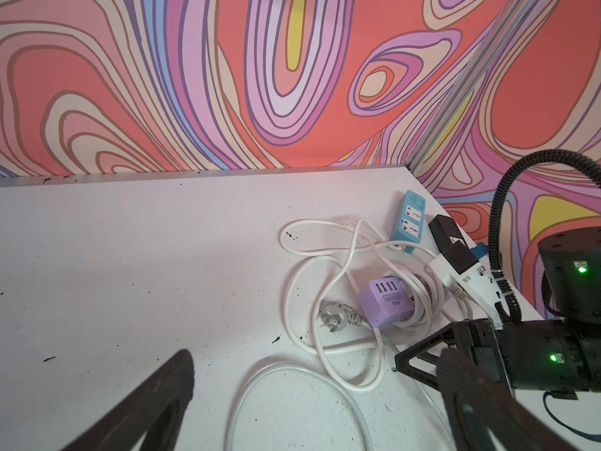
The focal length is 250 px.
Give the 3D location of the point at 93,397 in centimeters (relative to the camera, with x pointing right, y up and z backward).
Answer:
(-18.4, -14.4, -23.9)

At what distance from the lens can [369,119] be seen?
1.907ft

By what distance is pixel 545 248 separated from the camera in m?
0.188

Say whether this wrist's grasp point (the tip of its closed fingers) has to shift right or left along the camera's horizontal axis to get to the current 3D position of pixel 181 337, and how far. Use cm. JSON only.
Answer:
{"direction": "left", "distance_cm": 13.5}

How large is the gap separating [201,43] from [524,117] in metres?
0.642

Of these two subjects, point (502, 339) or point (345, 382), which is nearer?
point (502, 339)

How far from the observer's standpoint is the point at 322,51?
0.432 meters

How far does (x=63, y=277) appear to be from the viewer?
29.4 cm

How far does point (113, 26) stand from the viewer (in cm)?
31.2

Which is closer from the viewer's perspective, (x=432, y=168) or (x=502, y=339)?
(x=502, y=339)

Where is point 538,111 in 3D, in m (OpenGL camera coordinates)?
(0.496, 0.223, -0.491)

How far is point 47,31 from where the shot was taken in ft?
0.964

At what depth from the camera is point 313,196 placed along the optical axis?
0.513 m

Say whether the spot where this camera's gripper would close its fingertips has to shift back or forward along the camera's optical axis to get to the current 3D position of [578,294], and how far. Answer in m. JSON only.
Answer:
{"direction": "forward", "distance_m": 0.075}

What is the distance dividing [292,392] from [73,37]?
45.5 centimetres

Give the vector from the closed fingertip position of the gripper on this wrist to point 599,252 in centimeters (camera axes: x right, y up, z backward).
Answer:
(19.6, 3.2, -6.2)

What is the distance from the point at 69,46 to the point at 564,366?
579 millimetres

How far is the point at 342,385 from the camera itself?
0.972 feet

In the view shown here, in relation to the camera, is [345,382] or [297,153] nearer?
[345,382]

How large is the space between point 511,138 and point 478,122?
8.6 centimetres

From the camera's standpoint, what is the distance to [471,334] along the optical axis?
0.228 m

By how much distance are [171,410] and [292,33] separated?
1.514 feet

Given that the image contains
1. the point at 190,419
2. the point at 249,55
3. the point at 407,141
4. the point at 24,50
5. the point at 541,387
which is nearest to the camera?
the point at 541,387

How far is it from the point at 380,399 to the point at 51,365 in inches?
13.31

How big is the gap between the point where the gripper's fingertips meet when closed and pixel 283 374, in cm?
22.5

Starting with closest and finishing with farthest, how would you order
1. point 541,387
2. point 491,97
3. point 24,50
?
point 541,387 < point 24,50 < point 491,97

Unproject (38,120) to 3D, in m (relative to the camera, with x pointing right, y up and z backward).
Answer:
(-0.337, 0.127, -0.344)
